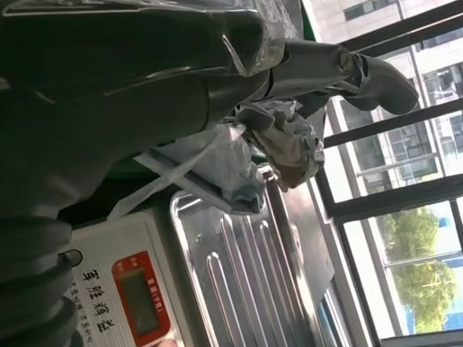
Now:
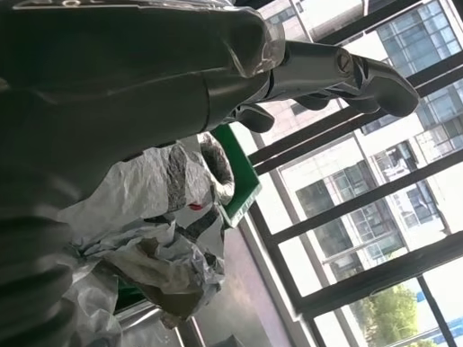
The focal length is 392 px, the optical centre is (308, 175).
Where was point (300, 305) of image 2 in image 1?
[332, 210]
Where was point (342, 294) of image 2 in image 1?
[372, 206]
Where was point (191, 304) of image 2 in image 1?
[299, 176]
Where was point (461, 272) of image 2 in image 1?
out of view
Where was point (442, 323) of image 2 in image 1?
out of view
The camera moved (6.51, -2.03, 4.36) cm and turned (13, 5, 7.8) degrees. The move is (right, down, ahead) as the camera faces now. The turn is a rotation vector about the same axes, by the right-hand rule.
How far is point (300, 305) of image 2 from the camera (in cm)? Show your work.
Match in image 1: (332, 210)
Lens distortion: small
With the camera's turn undone = (332, 210) rotated by (-13, -5, -7.8) degrees = (309, 301)
Parallax in x = 309 - 300 = 9 px, too small to triangulate
Depth by eye ≈ 280.0 cm
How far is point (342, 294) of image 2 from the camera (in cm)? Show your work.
Match in image 1: (372, 206)
Lens distortion: small
With the camera's turn undone = (372, 206) rotated by (-13, -5, -7.8) degrees = (349, 291)
Parallax in x = 349 - 342 = 7 px, too small to triangulate
Depth by eye ≈ 269.6 cm
